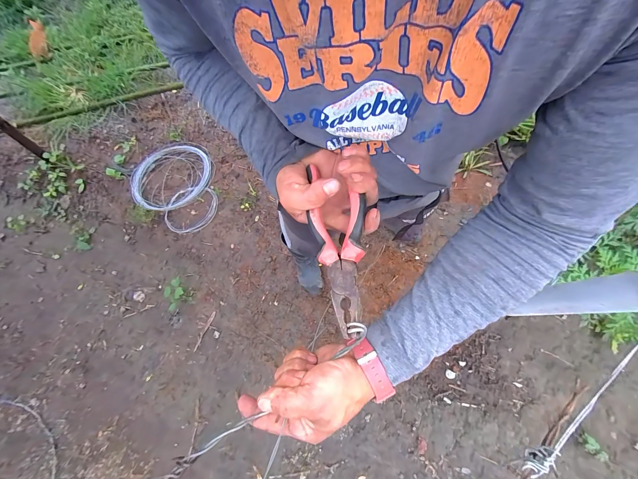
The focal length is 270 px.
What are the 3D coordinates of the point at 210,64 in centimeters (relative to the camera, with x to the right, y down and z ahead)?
(-13.6, -21.9, 34.1)

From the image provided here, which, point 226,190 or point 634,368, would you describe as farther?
point 226,190

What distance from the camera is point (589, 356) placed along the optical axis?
1.07 metres

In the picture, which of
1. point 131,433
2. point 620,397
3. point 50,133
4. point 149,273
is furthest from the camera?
point 50,133

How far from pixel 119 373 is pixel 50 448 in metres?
0.36

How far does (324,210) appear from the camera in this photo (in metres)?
0.32

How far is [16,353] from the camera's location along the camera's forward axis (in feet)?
4.52

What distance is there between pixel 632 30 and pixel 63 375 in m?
1.96

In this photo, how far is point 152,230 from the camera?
1603mm

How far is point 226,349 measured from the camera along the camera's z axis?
1298 mm

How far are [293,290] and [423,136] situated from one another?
117.1 cm

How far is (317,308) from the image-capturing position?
1297mm

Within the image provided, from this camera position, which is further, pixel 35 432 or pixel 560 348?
pixel 35 432

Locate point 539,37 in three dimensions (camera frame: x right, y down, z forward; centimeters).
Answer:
(12.8, -11.6, 15.8)

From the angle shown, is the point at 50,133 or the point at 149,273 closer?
the point at 149,273

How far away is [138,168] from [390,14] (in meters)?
2.04

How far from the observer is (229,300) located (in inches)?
54.87

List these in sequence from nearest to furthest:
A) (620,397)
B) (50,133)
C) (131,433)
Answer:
(620,397), (131,433), (50,133)

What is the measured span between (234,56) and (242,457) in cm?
137.7

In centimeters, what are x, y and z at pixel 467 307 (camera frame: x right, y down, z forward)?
(14.7, 6.7, 27.0)

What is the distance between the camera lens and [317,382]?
0.846 ft

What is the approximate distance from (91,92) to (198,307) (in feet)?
6.20

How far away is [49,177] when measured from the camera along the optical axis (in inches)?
70.09
